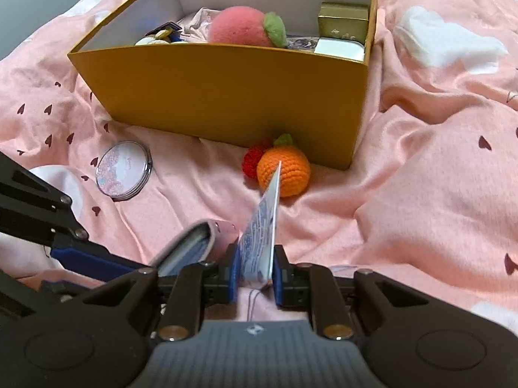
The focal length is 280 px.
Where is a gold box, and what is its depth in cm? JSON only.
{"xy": [345, 21], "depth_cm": 27.1}
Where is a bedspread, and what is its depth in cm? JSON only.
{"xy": [447, 201], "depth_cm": 12.9}
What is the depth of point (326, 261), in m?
0.197
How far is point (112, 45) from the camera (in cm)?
28.7
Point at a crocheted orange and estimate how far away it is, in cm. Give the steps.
Position in the image: (295, 170)
Edges: (256, 172), (310, 170)
Size in the image = √((310 − 256)² + (172 − 170)²) = 54 px
Real size ≈ 4.1 cm
Depth = focal length × real size / size in the image = 280 × 4.1 / 54 = 21.3 cm
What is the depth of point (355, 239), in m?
0.198
